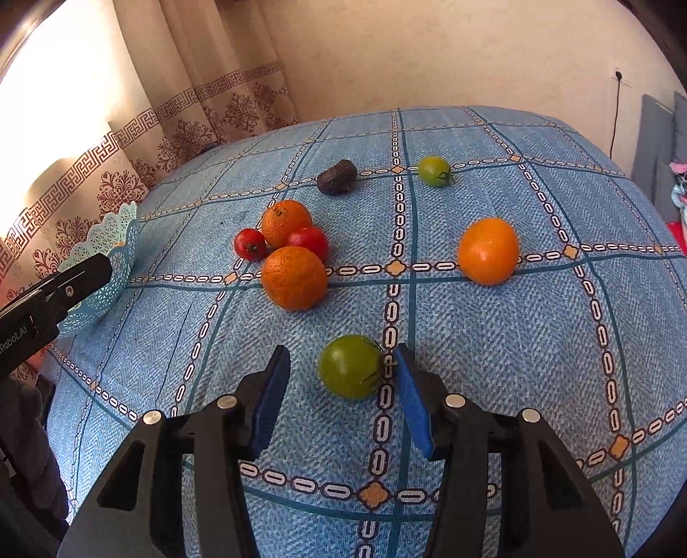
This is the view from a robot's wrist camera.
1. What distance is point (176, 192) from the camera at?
approx. 357 mm
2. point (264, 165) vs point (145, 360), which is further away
point (264, 165)
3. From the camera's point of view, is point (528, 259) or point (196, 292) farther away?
point (196, 292)
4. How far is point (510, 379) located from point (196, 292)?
approx. 223 mm
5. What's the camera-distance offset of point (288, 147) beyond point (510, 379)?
approx. 250 mm
